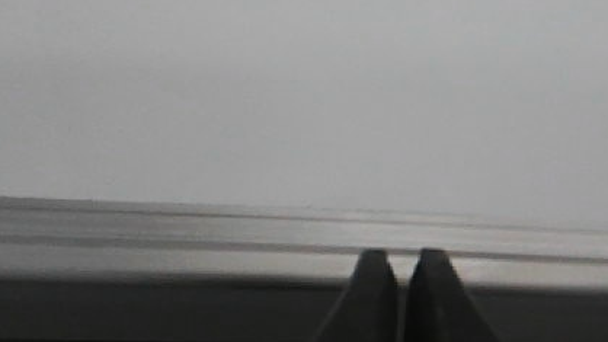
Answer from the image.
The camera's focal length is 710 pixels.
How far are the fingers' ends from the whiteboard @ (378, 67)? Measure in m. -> Around 0.105 metres
